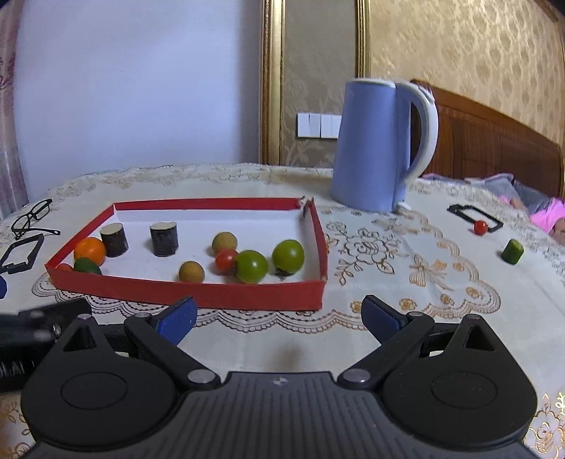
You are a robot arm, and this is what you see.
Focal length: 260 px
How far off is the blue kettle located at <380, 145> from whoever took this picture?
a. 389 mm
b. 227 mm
a. 389 mm
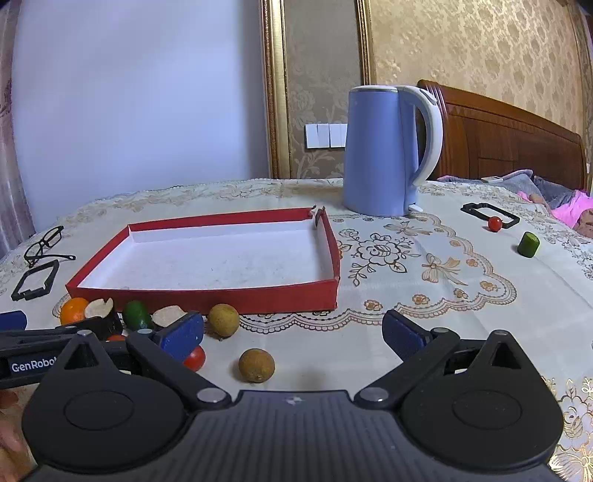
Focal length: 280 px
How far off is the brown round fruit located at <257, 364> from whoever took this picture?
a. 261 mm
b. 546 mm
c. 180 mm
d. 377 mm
c. 180 mm
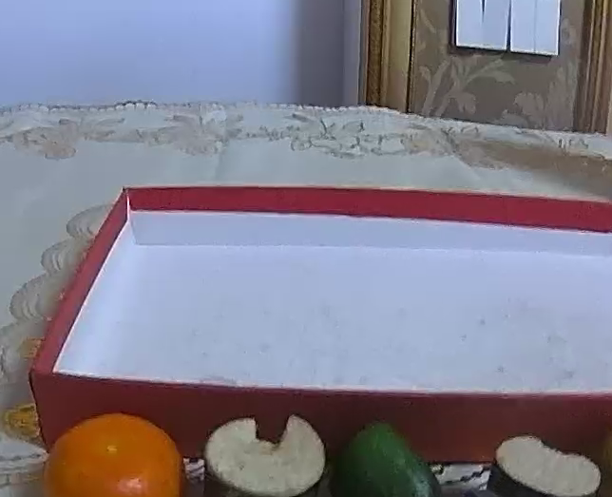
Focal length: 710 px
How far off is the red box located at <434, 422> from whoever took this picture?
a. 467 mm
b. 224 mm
b. 224 mm
